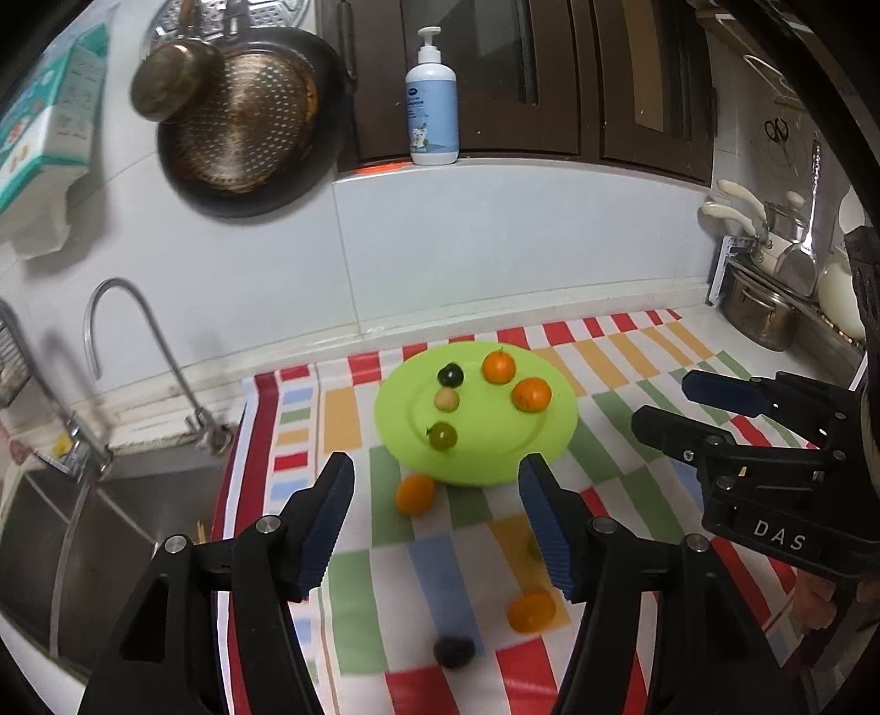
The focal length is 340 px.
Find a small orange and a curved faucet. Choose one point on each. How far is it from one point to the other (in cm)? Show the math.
Small orange: pixel (533, 393), depth ≈ 34.0 cm
Curved faucet: pixel (215, 438), depth ≈ 35.7 cm
Gap across the image ≈ 38.5 cm
Depth gap = 35.7 - 34.0 = 1.7 cm
Straight-line distance = √(gap across the image² + depth gap²) = √(38.5² + 1.7²) = 38.5 cm
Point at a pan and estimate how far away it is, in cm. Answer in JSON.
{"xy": [264, 137], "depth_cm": 23.4}
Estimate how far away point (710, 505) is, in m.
0.076
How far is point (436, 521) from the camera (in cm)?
27.1
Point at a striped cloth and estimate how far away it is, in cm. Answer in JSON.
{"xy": [405, 582], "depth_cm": 22.8}
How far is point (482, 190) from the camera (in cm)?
36.4
